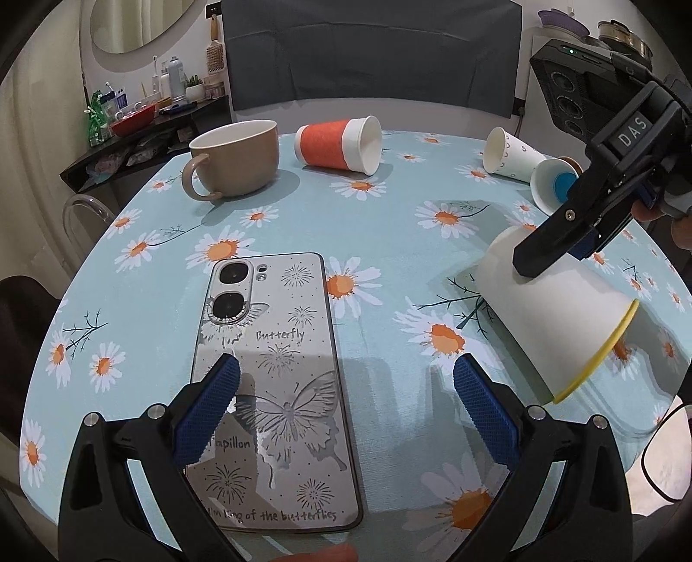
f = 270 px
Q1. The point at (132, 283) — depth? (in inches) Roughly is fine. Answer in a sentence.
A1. The z-distance from the camera to the point at (132, 283) is 7in.

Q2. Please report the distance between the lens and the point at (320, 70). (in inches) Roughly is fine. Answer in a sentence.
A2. The distance from the camera to the point at (320, 70) is 28in.

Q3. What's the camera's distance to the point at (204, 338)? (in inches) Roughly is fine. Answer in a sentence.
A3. The image puts the point at (204, 338) at a depth of 5in.

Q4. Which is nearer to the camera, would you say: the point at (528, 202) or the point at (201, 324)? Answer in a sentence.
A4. Comparing the point at (528, 202) and the point at (201, 324), the smaller distance from the camera belongs to the point at (201, 324).

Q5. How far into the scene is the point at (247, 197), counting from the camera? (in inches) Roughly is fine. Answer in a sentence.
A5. In camera coordinates, the point at (247, 197) has a depth of 10in.

